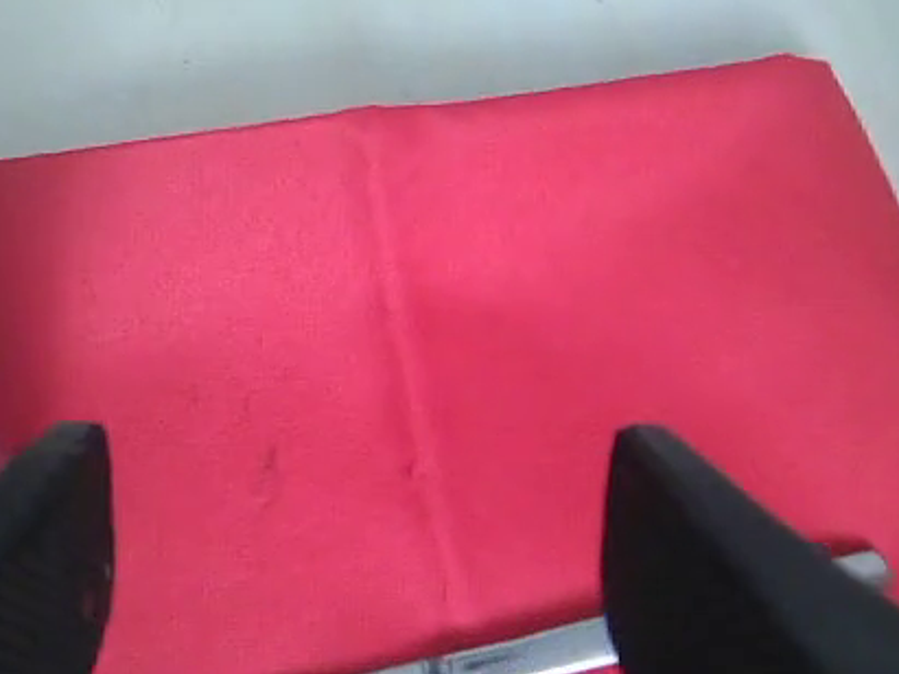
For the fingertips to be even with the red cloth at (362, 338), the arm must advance 0.156 meters.
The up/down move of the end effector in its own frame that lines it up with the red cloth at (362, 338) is 0.061 meters down.
